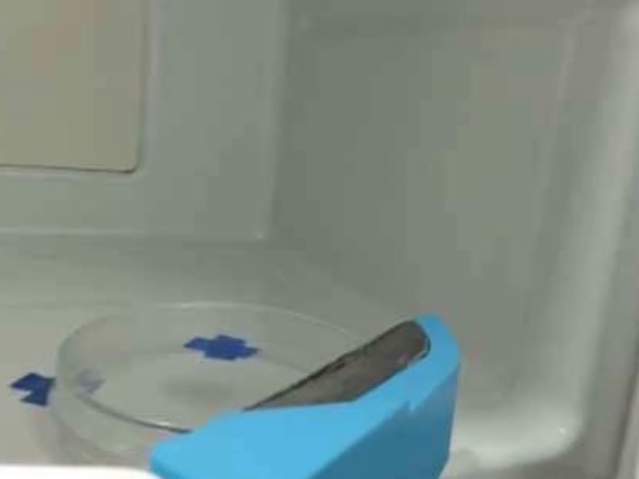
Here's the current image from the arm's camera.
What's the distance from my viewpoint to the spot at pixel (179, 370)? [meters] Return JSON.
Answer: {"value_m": 0.231}
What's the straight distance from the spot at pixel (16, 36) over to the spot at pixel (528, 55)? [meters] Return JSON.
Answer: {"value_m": 0.262}
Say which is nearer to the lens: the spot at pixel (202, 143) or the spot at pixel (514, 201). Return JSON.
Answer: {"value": "spot at pixel (514, 201)"}
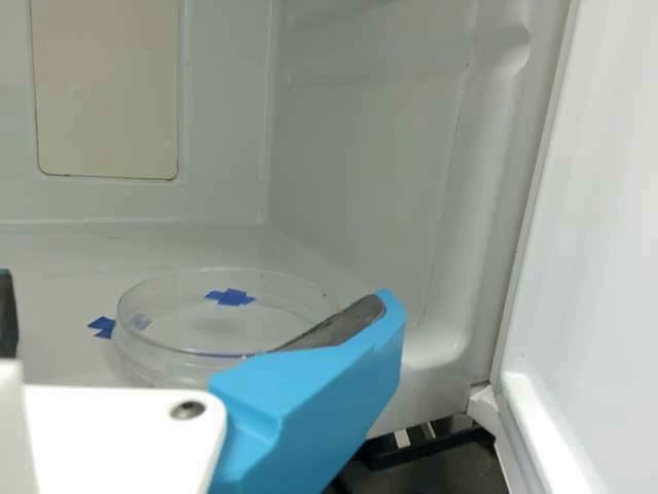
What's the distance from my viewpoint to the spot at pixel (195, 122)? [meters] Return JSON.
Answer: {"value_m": 0.376}
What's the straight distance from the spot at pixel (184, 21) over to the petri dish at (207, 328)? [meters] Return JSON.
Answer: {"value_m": 0.265}
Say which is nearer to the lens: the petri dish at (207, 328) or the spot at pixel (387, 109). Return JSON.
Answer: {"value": "petri dish at (207, 328)"}
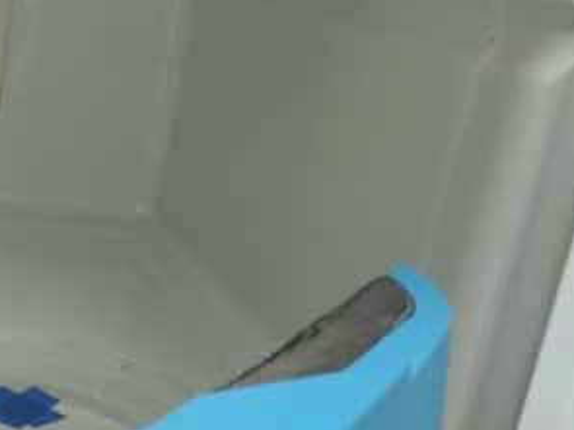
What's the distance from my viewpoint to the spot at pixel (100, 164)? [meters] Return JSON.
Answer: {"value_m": 0.427}
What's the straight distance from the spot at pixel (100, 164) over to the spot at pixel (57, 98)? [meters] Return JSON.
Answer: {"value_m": 0.038}
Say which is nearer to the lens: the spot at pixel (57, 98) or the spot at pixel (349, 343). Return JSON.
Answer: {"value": "spot at pixel (349, 343)"}
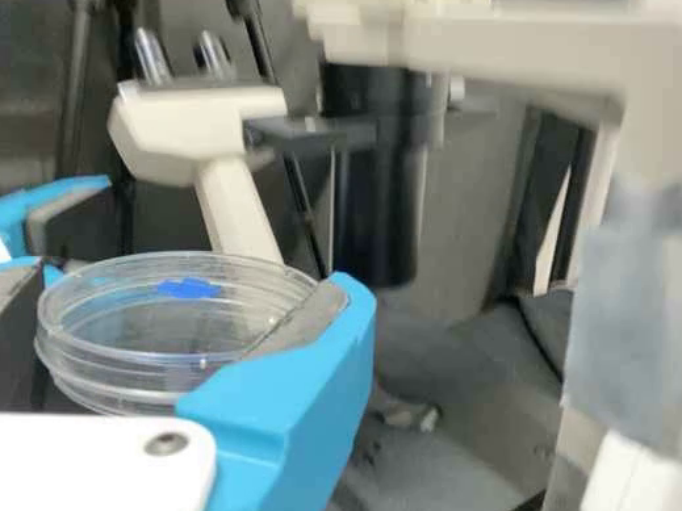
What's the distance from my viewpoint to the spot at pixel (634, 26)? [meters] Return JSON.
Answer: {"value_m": 0.139}
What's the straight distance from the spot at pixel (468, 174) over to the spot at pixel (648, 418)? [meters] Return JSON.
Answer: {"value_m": 0.952}
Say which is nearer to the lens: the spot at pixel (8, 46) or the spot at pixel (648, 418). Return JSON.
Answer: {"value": "spot at pixel (648, 418)"}
